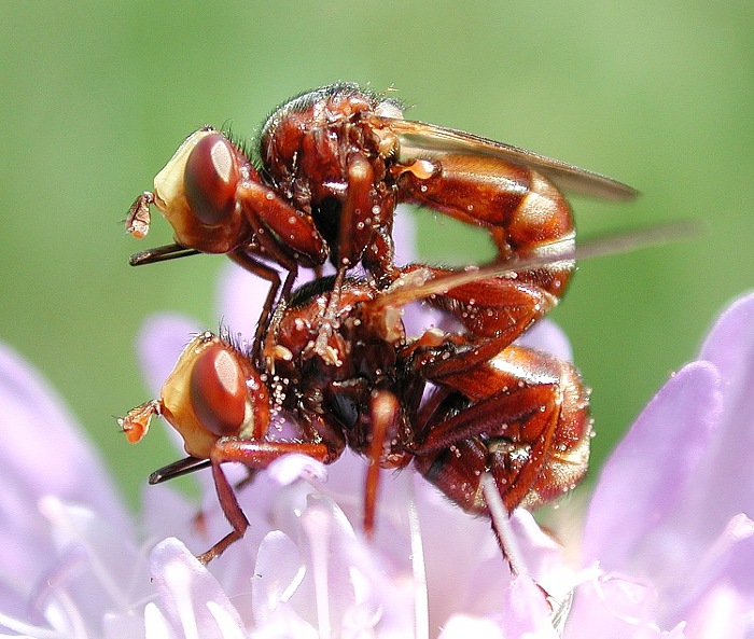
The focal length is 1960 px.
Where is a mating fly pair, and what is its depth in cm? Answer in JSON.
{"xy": [361, 321], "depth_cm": 4.1}
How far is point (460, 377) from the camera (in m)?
0.041
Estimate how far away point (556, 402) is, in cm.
4.1
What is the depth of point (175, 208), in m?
0.041
